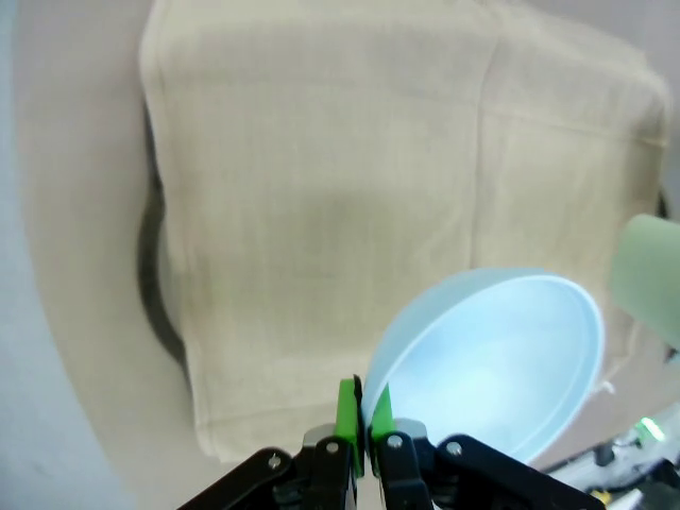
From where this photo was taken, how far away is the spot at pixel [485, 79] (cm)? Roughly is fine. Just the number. 23
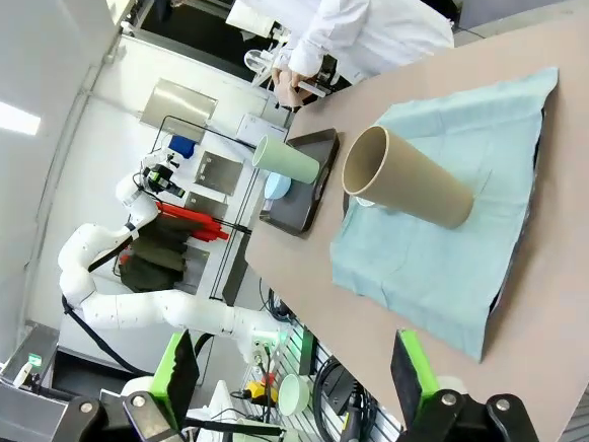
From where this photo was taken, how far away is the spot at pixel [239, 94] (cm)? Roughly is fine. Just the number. 431
